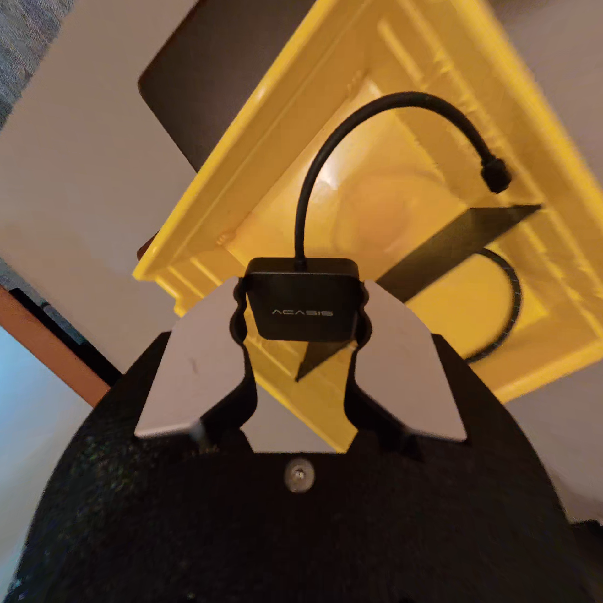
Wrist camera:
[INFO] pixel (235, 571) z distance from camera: 38 millimeters
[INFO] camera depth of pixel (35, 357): 298 millimeters
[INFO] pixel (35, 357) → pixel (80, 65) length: 306 millimeters
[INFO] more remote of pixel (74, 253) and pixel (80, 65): Pixel (74, 253)
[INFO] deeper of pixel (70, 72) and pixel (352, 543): Pixel (70, 72)
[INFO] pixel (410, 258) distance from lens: 221 millimeters
